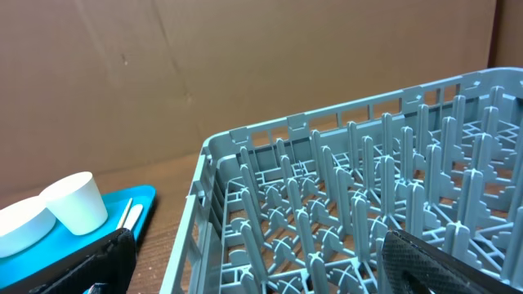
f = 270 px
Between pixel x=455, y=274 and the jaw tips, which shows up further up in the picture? the jaw tips
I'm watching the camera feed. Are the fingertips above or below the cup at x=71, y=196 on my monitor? below
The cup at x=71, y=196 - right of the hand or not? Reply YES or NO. NO
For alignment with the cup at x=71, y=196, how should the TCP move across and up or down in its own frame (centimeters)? left by 28.3 cm, down by 16.1 cm
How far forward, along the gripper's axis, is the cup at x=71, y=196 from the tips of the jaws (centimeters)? roughly 25.2 cm
